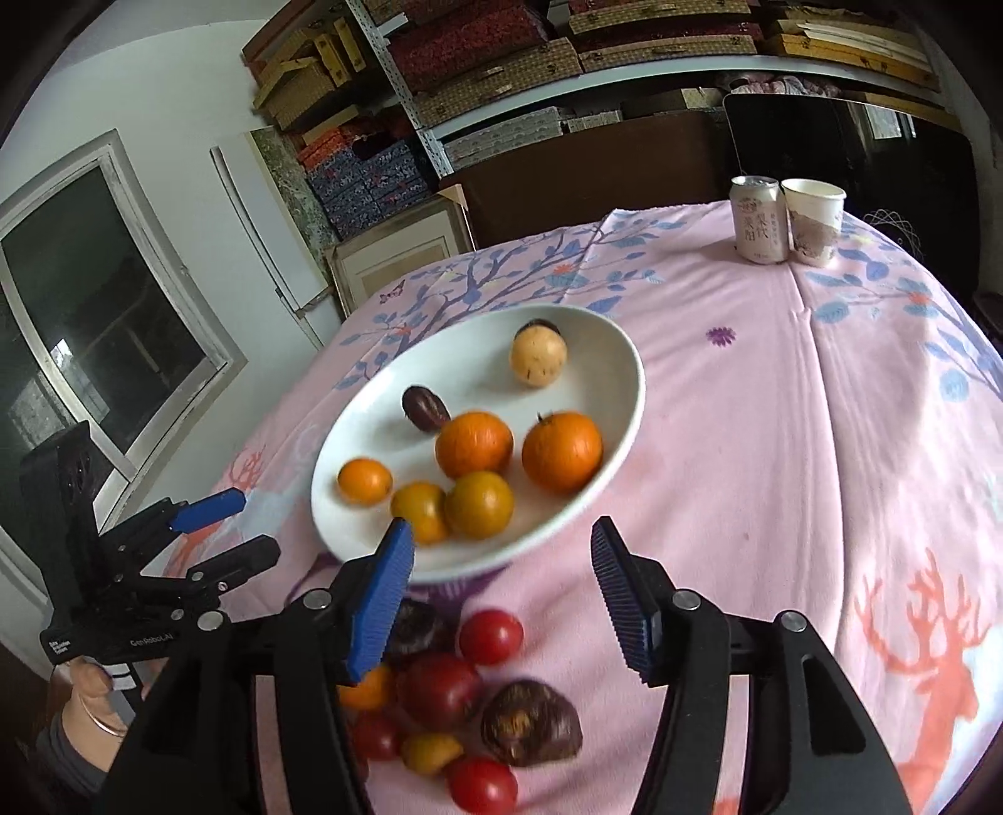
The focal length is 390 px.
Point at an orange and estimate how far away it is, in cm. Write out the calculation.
Location: (471, 442)
Endpoints: (435, 450), (512, 437)
Apparent size = √((512 - 435)² + (450 - 437)²) = 78 px
Real size ≈ 4.7 cm
Distance = focal length × real size / apparent size = 390 × 4.7 / 78 = 23.5 cm
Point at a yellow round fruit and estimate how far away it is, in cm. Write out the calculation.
Location: (478, 502)
Endpoints: (445, 505), (513, 505)
Apparent size = 513 - 445 = 68 px
Real size ≈ 3.6 cm
Distance = focal length × real size / apparent size = 390 × 3.6 / 68 = 20.6 cm
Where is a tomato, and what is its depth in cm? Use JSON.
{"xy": [493, 635], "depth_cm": 15.5}
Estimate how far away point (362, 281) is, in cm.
137.0
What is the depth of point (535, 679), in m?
0.15
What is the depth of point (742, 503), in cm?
17.3
